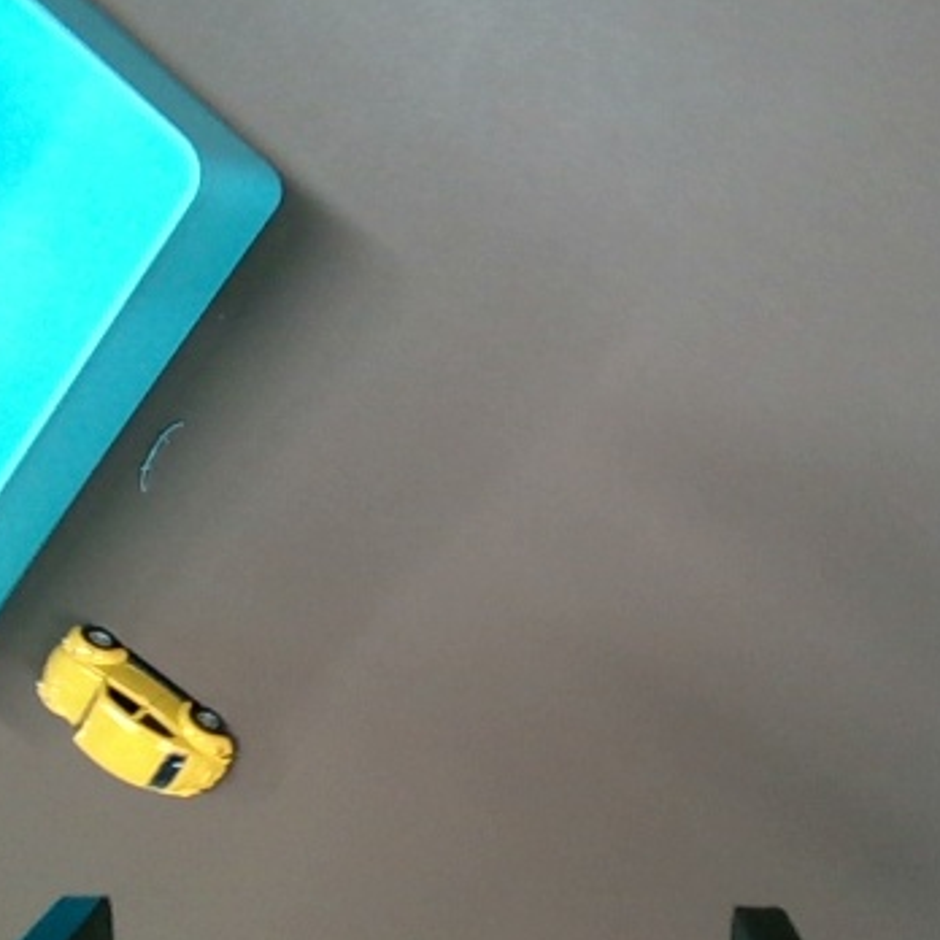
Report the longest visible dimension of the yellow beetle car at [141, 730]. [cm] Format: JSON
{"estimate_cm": 10.5}

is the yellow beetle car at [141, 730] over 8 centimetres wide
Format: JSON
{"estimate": false}

